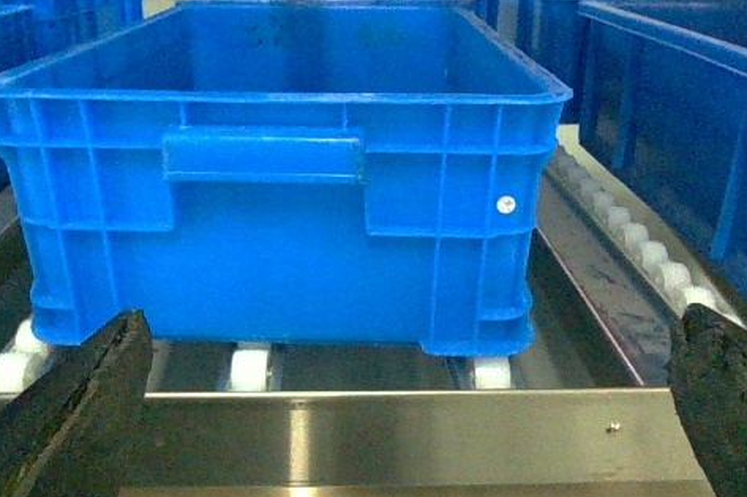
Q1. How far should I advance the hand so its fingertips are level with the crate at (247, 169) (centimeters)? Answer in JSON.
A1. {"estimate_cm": 20.5}

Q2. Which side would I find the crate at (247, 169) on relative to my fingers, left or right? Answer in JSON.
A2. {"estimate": "left"}

